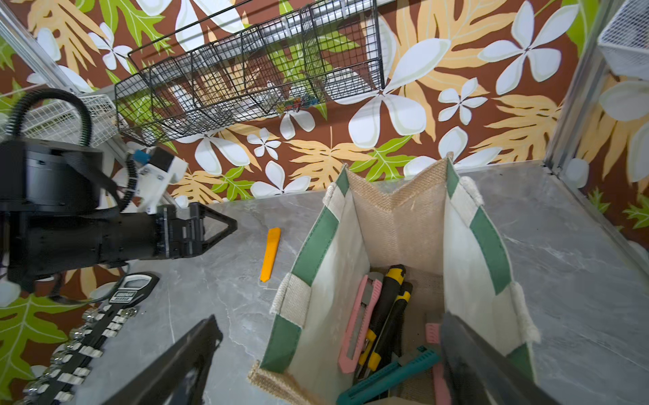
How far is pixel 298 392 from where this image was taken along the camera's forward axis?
0.561 feet

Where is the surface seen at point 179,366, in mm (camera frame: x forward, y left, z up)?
(76, 48, -51)

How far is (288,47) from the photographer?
1.605 feet

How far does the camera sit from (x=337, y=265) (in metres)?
0.283

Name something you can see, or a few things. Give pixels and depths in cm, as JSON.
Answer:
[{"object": "pouch", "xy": [396, 216], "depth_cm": 28.6}]

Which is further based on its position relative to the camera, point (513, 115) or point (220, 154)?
point (220, 154)

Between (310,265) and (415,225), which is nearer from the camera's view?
(310,265)

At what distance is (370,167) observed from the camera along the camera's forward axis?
65.7 centimetres

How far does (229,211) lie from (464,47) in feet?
2.415

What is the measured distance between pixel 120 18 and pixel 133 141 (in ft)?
1.115

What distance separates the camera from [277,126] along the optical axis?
2.028 feet

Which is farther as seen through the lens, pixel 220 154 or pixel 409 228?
pixel 220 154

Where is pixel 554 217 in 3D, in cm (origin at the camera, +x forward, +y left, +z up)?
(42.7, -43.5, -2.8)

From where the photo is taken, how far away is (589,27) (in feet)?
1.313

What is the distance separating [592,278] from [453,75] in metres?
0.404

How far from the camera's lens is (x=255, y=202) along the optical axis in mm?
748

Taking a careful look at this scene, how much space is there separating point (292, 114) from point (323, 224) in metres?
0.408

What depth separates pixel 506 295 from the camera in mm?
157
